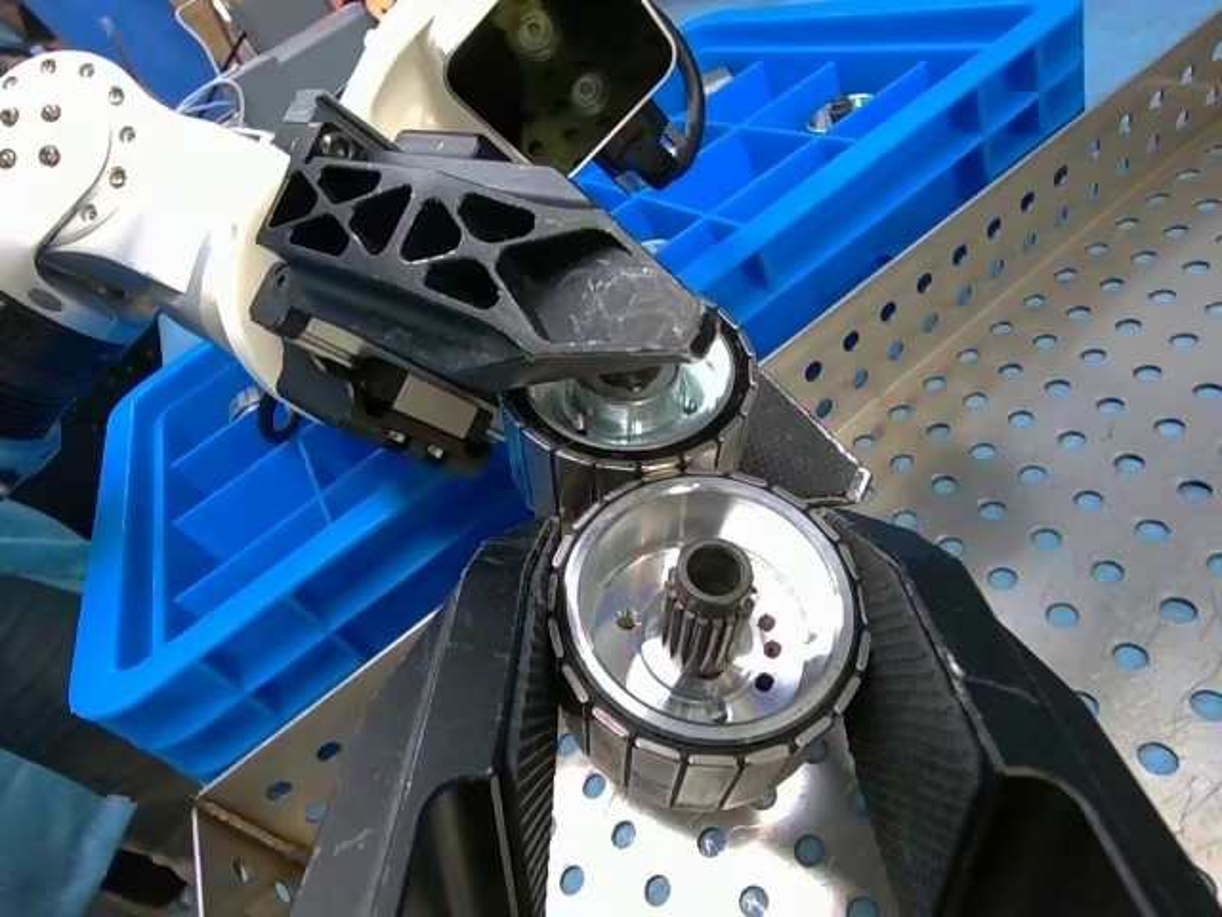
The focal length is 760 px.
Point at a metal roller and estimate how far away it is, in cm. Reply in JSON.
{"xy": [699, 640], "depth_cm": 7.9}
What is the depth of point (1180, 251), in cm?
21.6
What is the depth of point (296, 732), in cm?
17.7
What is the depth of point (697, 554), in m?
0.081
